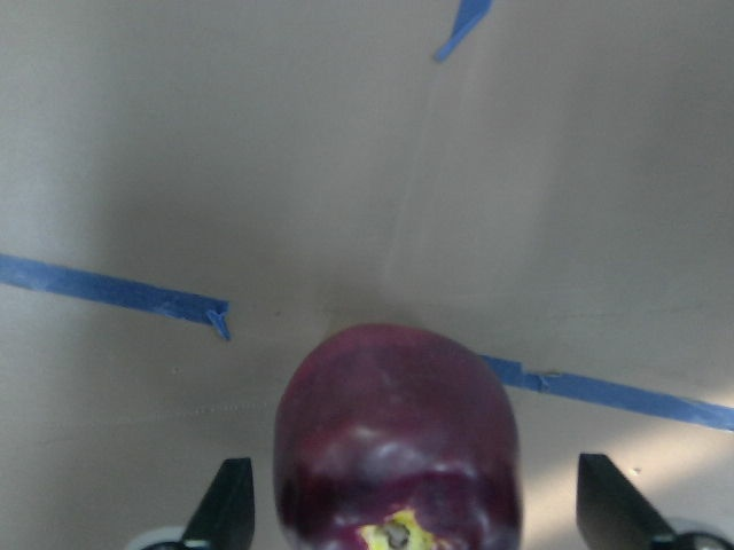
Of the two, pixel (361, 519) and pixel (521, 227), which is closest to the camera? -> pixel (361, 519)
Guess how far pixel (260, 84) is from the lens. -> 6.7 in
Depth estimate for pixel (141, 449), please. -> 7.8 in
